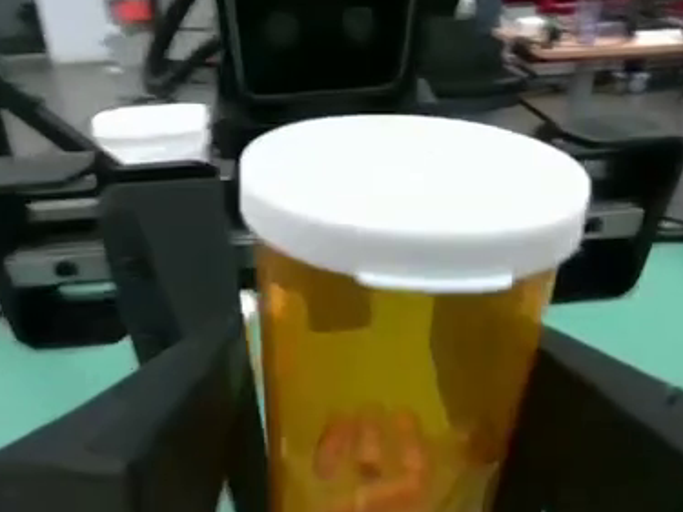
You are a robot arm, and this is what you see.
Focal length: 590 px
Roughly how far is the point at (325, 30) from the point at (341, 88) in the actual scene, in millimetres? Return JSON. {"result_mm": 17}
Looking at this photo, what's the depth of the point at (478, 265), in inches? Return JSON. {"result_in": 2.8}
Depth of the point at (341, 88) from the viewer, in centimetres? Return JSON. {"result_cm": 15.4}
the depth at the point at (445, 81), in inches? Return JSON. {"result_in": 122.3}
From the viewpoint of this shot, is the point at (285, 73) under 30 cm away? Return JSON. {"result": true}
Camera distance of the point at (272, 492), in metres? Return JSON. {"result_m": 0.095}
